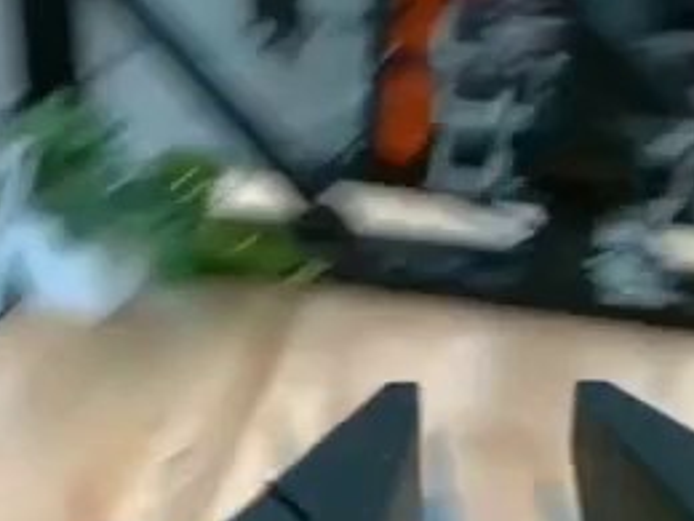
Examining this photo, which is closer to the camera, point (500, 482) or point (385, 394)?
point (385, 394)

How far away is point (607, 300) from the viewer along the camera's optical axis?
0.588 m

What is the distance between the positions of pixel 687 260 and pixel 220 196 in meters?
0.359

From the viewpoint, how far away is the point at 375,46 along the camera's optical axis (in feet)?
7.717

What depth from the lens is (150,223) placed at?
0.515 metres

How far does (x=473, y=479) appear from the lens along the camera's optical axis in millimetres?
441

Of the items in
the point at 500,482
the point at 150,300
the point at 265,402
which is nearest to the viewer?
the point at 500,482

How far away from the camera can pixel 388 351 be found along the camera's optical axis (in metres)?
0.545

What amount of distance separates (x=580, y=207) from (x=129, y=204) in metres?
0.294

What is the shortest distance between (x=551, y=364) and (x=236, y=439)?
0.206 metres

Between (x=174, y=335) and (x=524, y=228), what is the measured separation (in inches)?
9.82

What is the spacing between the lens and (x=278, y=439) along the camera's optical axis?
463 millimetres

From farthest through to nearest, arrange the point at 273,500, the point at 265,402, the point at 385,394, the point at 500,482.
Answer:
the point at 265,402 > the point at 500,482 > the point at 385,394 > the point at 273,500

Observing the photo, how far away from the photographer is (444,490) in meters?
0.431

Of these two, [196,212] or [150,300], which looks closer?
[196,212]

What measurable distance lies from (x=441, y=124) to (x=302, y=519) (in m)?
2.243

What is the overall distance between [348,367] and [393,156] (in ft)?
6.277

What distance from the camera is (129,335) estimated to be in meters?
0.546

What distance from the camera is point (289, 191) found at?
60.8 centimetres

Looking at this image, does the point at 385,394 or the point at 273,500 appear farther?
the point at 385,394

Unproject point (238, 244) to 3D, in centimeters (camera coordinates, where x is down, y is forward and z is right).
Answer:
(-1.0, 58.7, -7.1)

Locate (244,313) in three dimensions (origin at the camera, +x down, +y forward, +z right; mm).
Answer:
(35, 577, -66)

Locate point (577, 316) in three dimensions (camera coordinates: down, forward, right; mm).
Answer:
(39, 596, 162)
